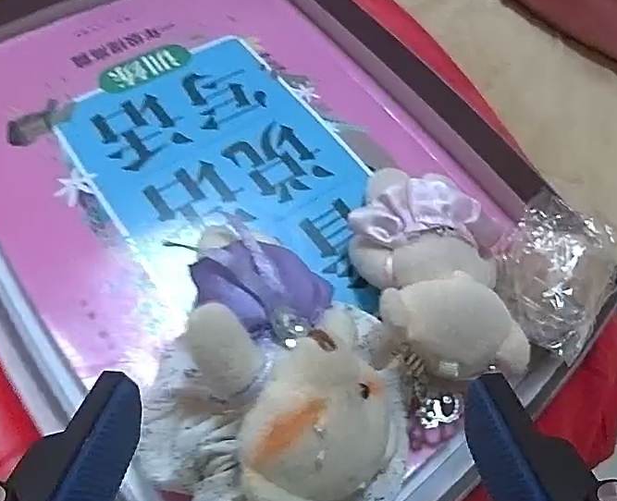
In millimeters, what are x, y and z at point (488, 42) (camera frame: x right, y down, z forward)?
(124, -141, 359)

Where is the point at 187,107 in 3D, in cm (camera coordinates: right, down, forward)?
(-5.9, -6.9, 26.6)

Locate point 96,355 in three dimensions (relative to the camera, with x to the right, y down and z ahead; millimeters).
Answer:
(-79, 40, 201)

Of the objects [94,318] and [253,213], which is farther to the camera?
[253,213]

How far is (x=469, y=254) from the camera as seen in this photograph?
21.7 cm

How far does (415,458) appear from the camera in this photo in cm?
20.3

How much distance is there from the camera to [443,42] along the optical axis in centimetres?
34.5

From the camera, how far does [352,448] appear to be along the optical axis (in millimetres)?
155

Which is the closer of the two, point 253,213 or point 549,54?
point 253,213

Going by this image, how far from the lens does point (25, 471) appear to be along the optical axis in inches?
3.24

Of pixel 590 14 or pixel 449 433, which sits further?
pixel 590 14

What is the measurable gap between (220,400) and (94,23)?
217mm

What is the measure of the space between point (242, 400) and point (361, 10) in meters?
0.219

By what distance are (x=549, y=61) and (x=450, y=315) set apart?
26.4cm

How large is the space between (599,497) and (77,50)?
29.0cm

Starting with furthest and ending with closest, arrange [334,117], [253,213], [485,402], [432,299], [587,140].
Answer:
[587,140] > [334,117] > [253,213] > [432,299] > [485,402]

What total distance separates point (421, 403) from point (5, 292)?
16.6 cm

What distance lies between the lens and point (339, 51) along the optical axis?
1.016ft

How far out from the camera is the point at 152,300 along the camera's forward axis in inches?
8.52

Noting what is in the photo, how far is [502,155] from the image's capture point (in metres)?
0.266

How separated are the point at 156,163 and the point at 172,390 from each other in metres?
0.111

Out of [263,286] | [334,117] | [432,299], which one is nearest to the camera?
[263,286]

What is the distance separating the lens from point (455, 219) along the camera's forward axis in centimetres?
22.8
